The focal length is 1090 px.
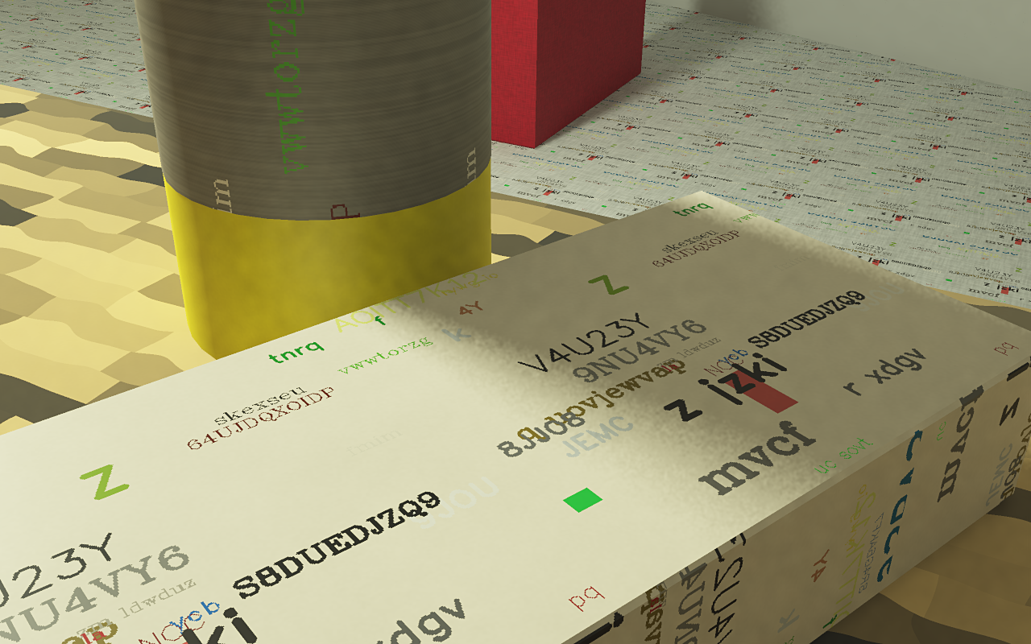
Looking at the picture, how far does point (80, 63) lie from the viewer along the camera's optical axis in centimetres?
264.5

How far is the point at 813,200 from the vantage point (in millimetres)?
1967

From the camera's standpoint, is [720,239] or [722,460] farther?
[720,239]

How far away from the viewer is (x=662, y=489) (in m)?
0.156

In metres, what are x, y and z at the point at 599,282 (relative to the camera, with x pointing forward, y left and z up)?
(0.211, -0.016, 0.008)

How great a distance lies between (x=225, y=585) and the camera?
0.139 m

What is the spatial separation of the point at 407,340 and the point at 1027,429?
0.379 ft

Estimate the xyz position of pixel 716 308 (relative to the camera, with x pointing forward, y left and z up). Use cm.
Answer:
(20.3, -3.7, 0.2)

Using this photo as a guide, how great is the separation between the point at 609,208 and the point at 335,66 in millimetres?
1741

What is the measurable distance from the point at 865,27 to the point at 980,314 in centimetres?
279.0

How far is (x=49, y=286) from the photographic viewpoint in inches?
11.10

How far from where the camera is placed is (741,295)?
207 millimetres

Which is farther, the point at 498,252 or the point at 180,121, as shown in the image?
the point at 498,252

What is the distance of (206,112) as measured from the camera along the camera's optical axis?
21.7cm

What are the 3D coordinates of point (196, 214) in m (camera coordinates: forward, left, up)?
(0.233, 0.068, 0.023)

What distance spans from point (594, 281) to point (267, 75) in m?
0.074

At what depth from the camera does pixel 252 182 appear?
221 millimetres

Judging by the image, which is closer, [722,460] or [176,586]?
[176,586]

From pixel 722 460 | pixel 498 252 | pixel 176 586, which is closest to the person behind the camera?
pixel 176 586

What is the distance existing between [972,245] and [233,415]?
183.6cm

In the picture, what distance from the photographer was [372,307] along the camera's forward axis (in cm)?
20.2

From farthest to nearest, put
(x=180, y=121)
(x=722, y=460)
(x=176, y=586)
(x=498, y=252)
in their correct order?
(x=498, y=252), (x=180, y=121), (x=722, y=460), (x=176, y=586)
